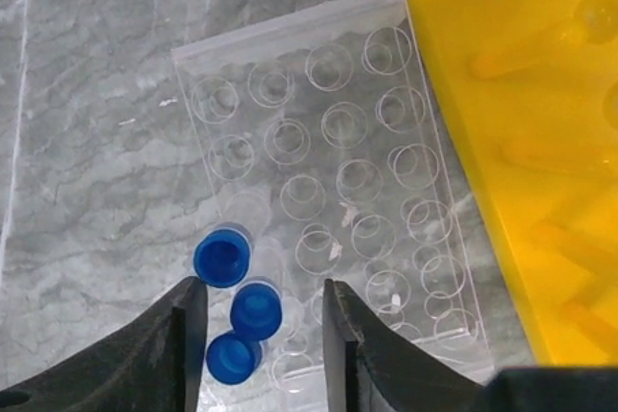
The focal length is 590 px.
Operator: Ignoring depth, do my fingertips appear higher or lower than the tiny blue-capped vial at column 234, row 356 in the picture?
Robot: Higher
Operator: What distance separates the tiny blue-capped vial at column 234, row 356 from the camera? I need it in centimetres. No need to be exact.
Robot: Approx. 14 centimeters
